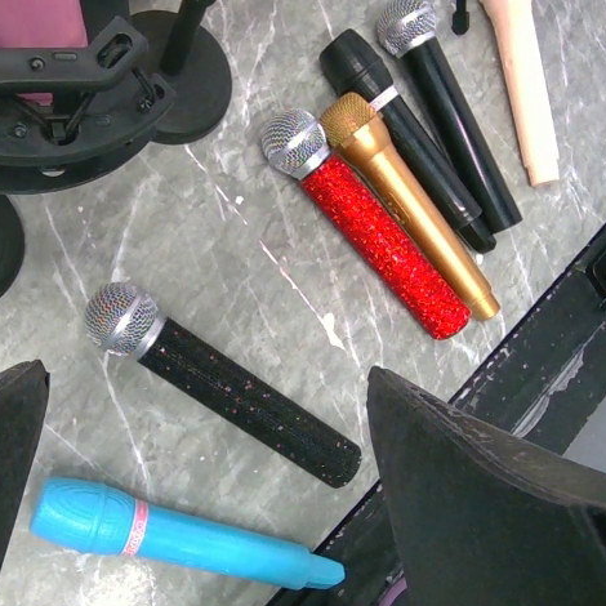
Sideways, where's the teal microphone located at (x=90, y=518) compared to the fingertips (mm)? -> For the teal microphone located at (x=90, y=518): 82 mm to the left.
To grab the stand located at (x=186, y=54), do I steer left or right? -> Left, that's it.
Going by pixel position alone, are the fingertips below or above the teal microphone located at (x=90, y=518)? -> The fingertips appear above the teal microphone located at (x=90, y=518) in the picture.
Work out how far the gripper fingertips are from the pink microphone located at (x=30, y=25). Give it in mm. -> About 107 mm straight-line.
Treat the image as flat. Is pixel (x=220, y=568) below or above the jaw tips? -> Pixel (x=220, y=568) appears below the jaw tips in the image.
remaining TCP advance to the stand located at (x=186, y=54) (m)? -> 0.336 m in the pointing direction.
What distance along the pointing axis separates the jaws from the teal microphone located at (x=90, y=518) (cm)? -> I'd say 4.0 cm.
